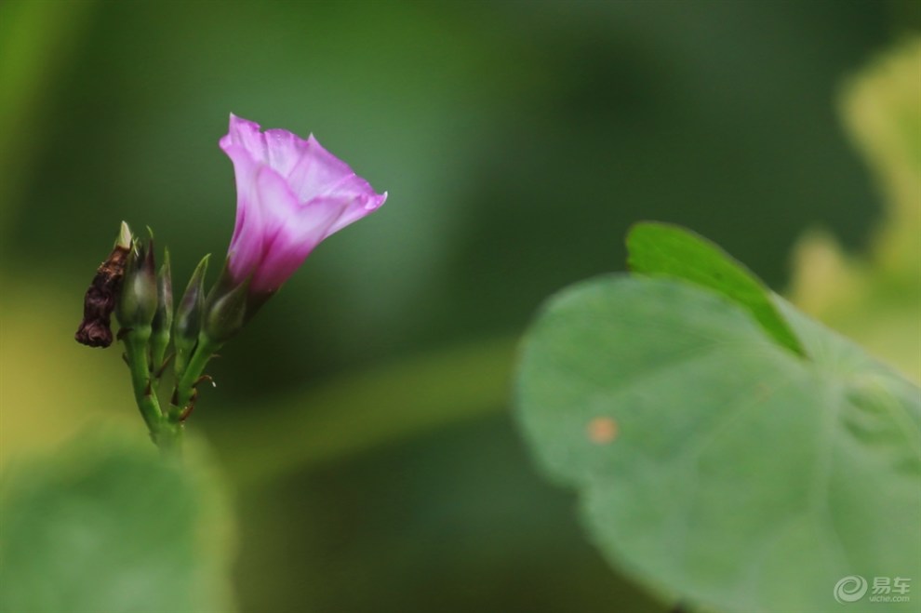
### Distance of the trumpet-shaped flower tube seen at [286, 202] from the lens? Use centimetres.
approx. 15.2 centimetres

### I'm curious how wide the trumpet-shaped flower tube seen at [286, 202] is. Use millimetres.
approx. 16 millimetres

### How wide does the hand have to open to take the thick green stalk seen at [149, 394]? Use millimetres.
approx. 2 millimetres

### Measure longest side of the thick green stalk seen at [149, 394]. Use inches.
approx. 0.5 inches

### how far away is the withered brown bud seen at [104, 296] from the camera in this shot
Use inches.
approx. 6.2 inches

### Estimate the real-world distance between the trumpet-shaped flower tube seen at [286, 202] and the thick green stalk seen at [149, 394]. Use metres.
approx. 0.023 metres

